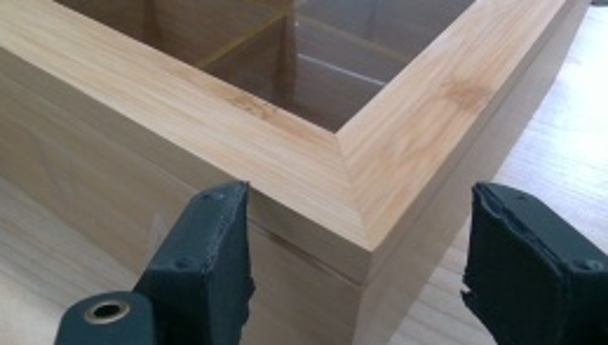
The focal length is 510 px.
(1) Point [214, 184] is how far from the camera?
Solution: 9.7 centimeters
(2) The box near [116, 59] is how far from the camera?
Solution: 12.2 centimeters
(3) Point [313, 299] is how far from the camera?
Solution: 9.9 centimeters
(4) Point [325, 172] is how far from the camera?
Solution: 9.2 centimeters
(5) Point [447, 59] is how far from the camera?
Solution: 13.2 centimeters
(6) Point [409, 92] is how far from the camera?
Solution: 11.3 centimeters
